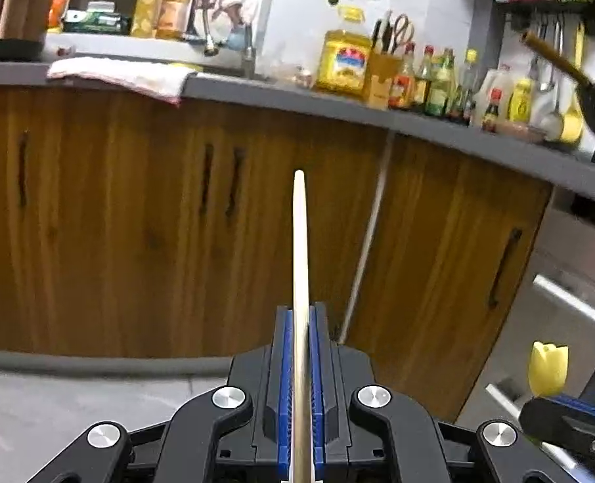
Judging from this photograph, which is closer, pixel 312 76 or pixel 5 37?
pixel 5 37

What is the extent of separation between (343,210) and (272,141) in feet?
0.851

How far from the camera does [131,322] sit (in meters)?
0.930

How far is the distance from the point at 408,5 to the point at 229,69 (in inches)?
27.87

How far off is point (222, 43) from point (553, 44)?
1.038 metres

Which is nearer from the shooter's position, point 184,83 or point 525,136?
point 184,83

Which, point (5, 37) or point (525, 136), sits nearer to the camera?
point (5, 37)

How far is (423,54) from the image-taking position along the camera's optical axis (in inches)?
45.08

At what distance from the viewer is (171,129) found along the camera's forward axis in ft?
2.577

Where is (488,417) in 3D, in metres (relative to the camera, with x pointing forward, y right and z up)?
(0.636, 0.349, -0.328)

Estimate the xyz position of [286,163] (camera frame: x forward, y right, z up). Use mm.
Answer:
(907, -26, 176)

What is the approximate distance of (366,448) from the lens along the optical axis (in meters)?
0.070

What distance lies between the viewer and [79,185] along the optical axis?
757 mm

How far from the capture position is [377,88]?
1291 millimetres

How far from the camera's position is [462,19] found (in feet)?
4.019

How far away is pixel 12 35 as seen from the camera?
2.210ft

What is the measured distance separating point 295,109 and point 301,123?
0.045 meters

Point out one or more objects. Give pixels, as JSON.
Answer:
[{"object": "wooden chopstick", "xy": [299, 245]}]
